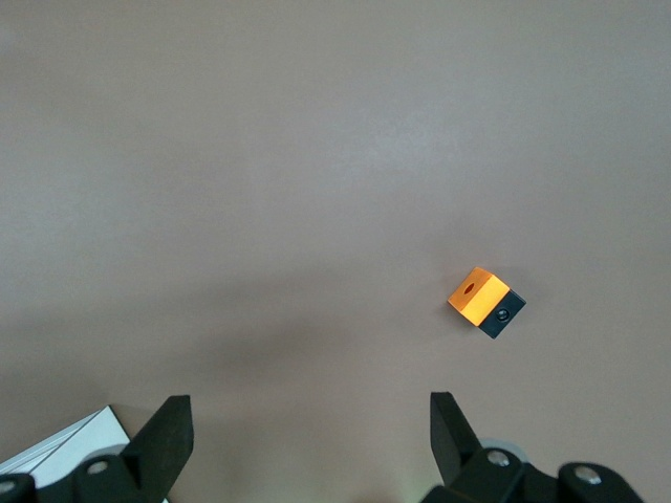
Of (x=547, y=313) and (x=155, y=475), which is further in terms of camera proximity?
(x=547, y=313)

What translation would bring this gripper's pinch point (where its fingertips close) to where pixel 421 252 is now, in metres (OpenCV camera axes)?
(0.142, -0.062, 0.474)

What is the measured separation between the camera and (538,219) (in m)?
0.628

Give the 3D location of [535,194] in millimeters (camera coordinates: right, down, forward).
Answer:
(304, -91, 623)

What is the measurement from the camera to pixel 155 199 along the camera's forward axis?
2.077ft

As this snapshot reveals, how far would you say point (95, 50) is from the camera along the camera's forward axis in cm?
60.4

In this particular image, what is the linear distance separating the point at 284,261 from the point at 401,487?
0.440 meters

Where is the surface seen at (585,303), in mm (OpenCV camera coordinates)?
(396, 81, 645)

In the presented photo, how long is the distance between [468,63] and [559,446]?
0.641 meters

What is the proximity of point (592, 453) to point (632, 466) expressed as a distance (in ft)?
0.234

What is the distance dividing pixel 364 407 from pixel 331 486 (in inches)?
6.23

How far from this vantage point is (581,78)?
23.54 inches

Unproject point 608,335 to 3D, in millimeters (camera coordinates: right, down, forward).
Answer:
(438, 134, 651)

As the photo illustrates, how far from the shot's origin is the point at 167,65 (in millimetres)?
605

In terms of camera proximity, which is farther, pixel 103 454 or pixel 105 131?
pixel 105 131

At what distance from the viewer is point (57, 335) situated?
666 millimetres

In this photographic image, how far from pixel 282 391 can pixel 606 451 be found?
556 millimetres

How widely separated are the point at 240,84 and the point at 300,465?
63.0cm

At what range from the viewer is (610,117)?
605 millimetres

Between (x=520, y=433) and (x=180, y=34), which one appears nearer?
(x=180, y=34)

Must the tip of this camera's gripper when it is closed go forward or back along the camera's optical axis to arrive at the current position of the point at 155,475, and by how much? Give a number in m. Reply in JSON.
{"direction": "back", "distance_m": 0.043}

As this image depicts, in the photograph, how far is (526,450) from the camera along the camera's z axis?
681mm

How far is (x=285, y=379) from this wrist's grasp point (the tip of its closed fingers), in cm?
53.3

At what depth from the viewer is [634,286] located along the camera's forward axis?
25.18 inches

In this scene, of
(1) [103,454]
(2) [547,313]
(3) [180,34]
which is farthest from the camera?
(2) [547,313]

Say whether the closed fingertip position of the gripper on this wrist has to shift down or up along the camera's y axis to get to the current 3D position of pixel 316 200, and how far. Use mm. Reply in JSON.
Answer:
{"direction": "up", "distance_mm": 141}

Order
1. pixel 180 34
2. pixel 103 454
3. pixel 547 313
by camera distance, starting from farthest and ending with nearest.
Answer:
pixel 547 313, pixel 180 34, pixel 103 454
